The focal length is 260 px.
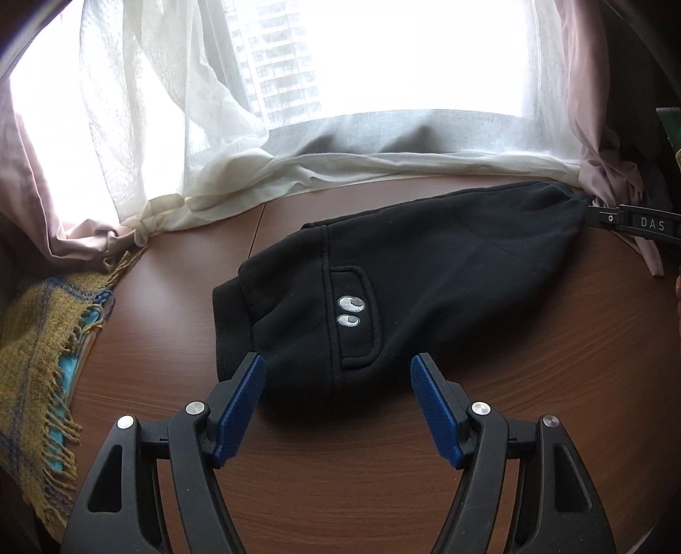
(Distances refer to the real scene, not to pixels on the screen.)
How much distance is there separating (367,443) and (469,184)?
41.7 cm

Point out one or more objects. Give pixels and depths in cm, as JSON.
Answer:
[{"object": "brown wooden table", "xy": [341, 477], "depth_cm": 14.5}]

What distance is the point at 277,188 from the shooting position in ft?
1.455

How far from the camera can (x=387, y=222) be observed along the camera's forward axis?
0.807ft

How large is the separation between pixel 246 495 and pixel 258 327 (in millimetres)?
133

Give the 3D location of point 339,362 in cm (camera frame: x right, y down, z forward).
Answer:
(0.2, 4.9, 16.9)

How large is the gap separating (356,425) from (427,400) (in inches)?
3.92

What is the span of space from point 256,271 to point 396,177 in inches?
12.82

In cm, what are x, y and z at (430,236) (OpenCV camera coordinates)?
(9.8, -5.4, 25.4)

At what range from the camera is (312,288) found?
0.678ft

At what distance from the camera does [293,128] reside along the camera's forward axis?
412mm

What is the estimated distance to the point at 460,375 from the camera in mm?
180

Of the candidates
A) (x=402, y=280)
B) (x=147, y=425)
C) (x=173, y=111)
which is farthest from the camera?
(x=173, y=111)

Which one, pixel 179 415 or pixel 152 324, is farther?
pixel 152 324

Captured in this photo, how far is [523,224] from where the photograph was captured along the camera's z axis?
261mm

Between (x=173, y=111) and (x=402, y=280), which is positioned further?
(x=173, y=111)

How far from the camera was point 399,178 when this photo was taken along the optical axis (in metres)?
0.415

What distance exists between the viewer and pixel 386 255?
23.5 cm
